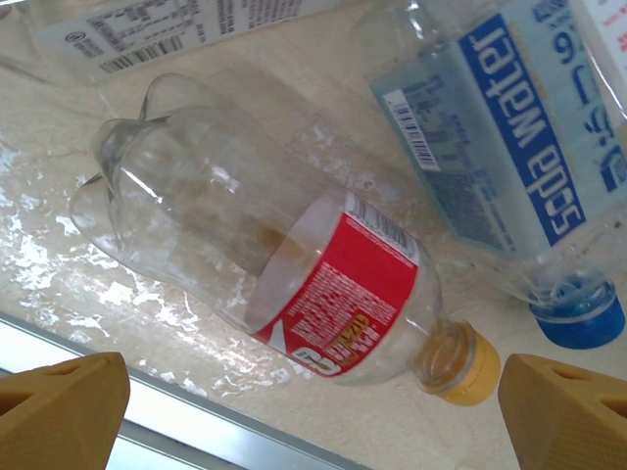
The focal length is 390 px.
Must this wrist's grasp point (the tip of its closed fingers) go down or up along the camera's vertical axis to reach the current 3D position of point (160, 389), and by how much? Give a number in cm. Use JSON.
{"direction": "down", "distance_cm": 3.4}

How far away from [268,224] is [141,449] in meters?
0.13

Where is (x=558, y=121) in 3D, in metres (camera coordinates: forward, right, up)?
(0.119, 0.077, 0.034)

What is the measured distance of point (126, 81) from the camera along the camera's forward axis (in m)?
0.14

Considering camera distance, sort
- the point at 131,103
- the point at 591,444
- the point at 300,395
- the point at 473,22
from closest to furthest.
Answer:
1. the point at 591,444
2. the point at 473,22
3. the point at 131,103
4. the point at 300,395

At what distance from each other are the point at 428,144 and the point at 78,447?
0.432 feet

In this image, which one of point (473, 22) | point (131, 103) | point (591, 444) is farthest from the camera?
point (131, 103)

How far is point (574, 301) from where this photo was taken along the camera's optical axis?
148mm

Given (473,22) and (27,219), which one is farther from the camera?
(27,219)

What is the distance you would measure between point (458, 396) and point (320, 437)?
0.07 m

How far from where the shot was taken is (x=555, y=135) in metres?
0.12

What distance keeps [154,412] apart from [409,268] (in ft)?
0.42

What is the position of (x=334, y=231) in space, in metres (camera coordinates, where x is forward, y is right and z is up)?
(0.113, 0.007, 0.000)

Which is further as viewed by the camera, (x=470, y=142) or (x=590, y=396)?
(x=470, y=142)

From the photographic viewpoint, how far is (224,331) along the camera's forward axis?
16.8cm

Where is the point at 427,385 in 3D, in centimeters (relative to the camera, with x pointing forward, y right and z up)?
(14.6, 4.4, -5.8)

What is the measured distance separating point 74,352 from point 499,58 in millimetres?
188

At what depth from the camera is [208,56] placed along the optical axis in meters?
0.15

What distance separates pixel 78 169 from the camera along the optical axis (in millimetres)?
147

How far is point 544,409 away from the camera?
7.7 cm

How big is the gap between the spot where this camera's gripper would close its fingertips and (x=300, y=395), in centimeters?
9.2

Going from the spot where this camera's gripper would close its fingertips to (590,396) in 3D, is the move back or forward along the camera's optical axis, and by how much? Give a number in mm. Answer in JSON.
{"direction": "back", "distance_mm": 25}

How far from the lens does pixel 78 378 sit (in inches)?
3.01

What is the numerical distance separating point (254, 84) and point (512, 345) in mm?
175

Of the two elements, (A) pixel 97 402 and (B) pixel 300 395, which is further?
(B) pixel 300 395

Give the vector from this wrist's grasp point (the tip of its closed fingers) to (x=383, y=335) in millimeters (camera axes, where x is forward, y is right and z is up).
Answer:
(22, 21, 3)

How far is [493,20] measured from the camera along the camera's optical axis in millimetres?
110
